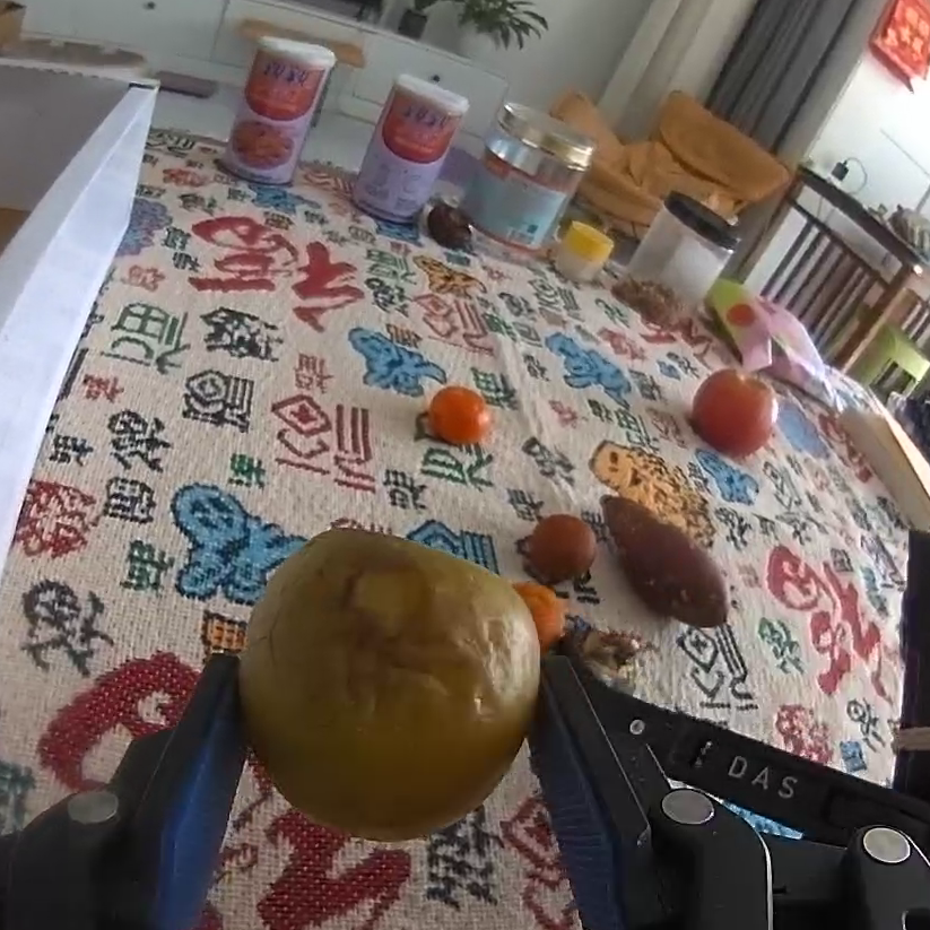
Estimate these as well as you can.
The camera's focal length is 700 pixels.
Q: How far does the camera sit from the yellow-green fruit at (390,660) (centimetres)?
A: 9.8 cm
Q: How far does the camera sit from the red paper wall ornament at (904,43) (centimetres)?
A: 161.3 cm
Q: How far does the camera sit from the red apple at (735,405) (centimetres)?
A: 46.8 cm
